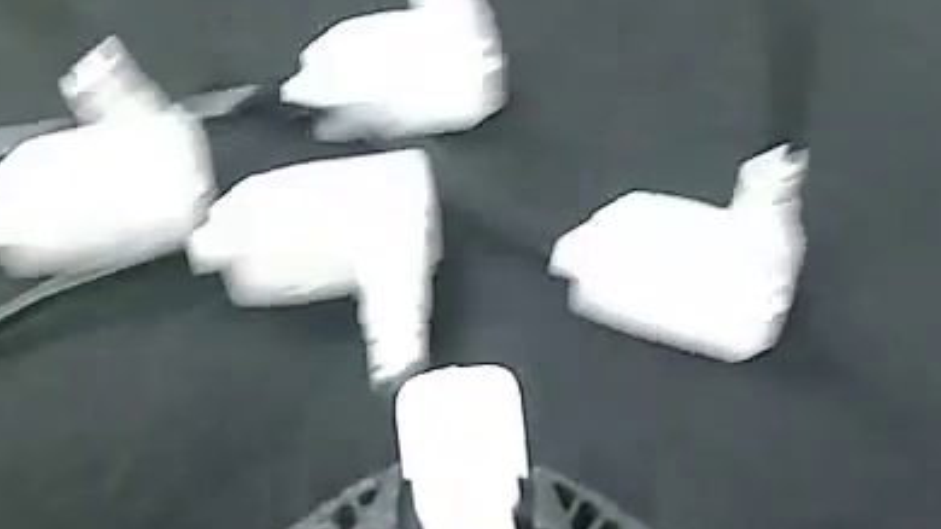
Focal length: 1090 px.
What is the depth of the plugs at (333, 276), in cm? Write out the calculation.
Physical size ≈ 5.3 cm
Endpoints: (228, 290), (436, 263)
Apparent size = √((436 - 228)² + (290 - 263)²) = 210 px
Distance = focal length · physical size / apparent size = 1090 · 5.3 / 210 = 27.5 cm
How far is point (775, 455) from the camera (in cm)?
26.0
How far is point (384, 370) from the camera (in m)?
0.267
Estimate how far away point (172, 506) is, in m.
0.248
